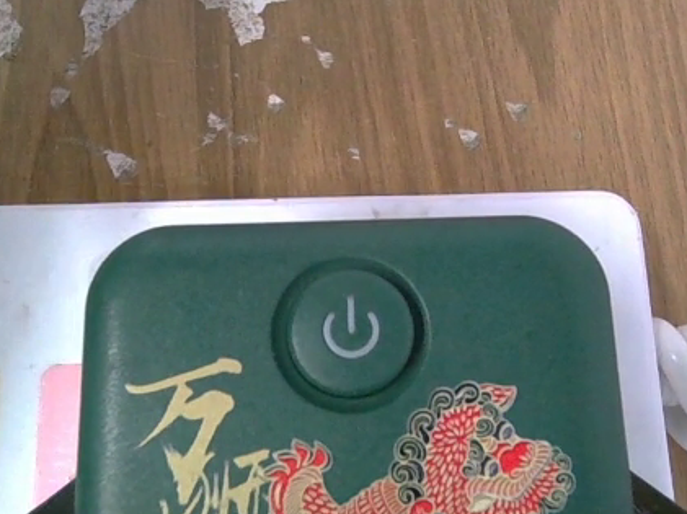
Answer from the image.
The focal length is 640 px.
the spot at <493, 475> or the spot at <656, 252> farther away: the spot at <656, 252>
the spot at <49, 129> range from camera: 163 mm
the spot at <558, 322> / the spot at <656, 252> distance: 105 mm
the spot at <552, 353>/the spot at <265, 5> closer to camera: the spot at <552, 353>
